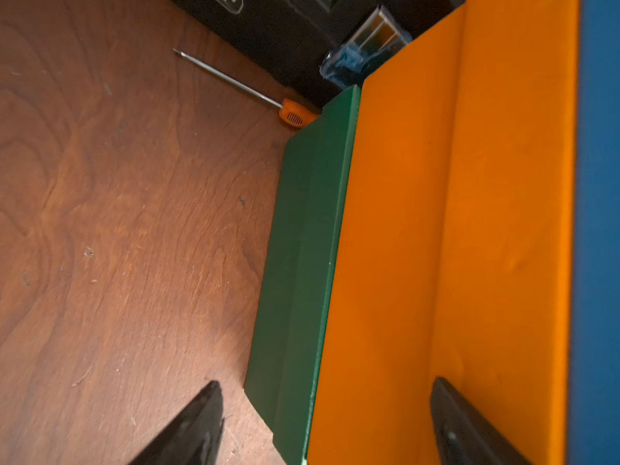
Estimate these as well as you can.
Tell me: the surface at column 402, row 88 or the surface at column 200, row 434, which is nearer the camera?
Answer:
surface at column 200, row 434
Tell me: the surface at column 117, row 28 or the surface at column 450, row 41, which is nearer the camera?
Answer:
surface at column 450, row 41
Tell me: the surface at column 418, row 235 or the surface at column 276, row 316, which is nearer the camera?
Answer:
surface at column 418, row 235
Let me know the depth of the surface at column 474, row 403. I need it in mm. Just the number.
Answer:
79
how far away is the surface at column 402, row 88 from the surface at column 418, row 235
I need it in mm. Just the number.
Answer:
82
